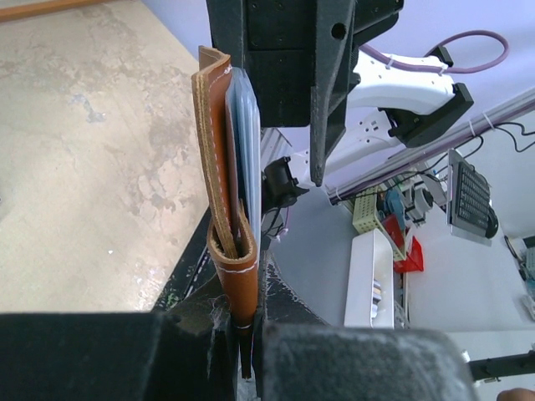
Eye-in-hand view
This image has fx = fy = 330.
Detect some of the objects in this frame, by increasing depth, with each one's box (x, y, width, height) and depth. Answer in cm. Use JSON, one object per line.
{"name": "black keyboard", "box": [456, 163, 34, 67], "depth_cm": 79.2}
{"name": "white plastic tray", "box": [344, 229, 50, 99], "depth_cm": 89.6}
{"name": "yellow plastic basket", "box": [353, 187, 53, 74], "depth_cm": 101.0}
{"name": "red plastic box", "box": [394, 236, 30, 37], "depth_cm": 313.2}

